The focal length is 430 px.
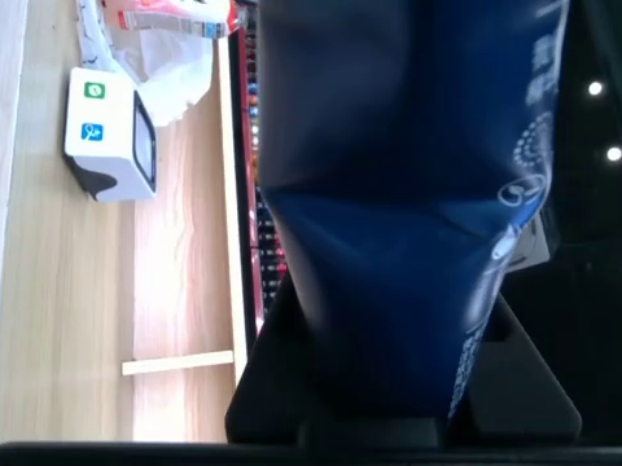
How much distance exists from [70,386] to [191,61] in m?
0.529

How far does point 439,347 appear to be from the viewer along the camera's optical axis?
2.31 inches

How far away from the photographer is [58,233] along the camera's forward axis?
387 mm

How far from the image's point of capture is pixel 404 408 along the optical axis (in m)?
0.066

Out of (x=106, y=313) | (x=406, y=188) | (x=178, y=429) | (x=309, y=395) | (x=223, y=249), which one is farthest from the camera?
(x=223, y=249)

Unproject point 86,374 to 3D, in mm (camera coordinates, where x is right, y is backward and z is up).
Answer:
(-221, -442, -141)

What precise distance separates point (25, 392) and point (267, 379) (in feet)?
0.971

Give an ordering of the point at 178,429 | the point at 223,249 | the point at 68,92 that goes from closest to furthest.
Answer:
the point at 68,92
the point at 178,429
the point at 223,249

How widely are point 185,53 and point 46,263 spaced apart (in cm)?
48.2

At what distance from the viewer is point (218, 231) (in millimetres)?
833

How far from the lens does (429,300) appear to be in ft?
0.179

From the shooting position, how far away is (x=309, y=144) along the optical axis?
2.02 inches

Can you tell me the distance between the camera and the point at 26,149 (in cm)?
32.5

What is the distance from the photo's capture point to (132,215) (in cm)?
78.9

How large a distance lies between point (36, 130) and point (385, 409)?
37.3 cm

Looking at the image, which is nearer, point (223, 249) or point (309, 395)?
point (309, 395)

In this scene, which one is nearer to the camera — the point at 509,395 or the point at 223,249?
the point at 509,395

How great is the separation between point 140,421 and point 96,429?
0.244 m

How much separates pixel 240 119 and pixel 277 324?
770mm

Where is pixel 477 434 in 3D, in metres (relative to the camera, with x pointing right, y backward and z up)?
(0.026, -0.065, -0.032)

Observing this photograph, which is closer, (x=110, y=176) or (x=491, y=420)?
(x=491, y=420)

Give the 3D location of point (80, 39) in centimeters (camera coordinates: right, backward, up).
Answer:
(-24.4, -47.8, 20.8)

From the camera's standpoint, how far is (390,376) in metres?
0.062
